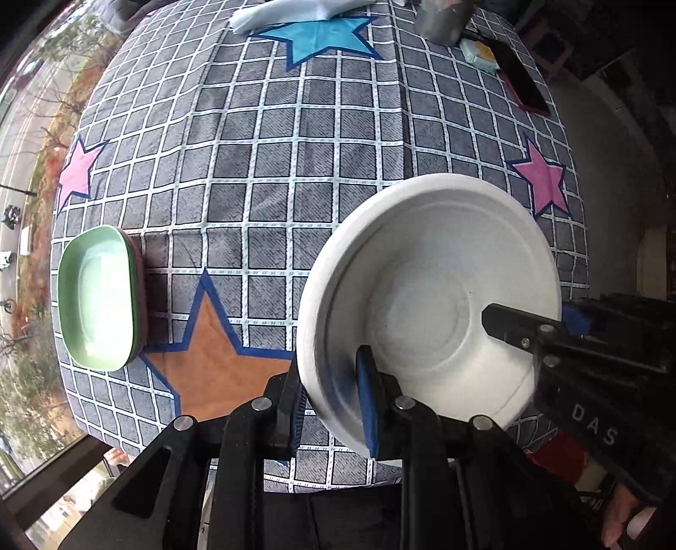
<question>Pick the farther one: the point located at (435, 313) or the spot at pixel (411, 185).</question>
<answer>point located at (435, 313)</answer>
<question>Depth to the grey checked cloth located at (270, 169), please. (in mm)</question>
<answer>213</answer>
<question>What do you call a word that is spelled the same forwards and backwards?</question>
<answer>A word that reads the same in both directions is called a palindrome.</answer>
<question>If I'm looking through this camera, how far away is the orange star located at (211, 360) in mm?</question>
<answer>221</answer>
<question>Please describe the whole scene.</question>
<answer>A table is covered with a grey checked cloth decorated with blue, pink and orange stars. Black grippers are at a large white bowl, and a light green dish sits off to the left. Outside on the left there are plants and what looks like a road.</answer>
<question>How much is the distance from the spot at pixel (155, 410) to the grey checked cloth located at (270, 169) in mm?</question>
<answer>286</answer>
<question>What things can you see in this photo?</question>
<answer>There is a large white bowl, some green and pinkish dishes, a metal container, a small packet, a dark flat object, a white cloth and black grippers on a checked tablecloth with stars.</answer>
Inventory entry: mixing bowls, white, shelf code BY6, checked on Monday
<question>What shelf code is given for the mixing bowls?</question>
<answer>Shelf code BY6</answer>
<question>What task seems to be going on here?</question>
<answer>A gripper seems to be picking up or moving a big white bowl on the table.</answer>
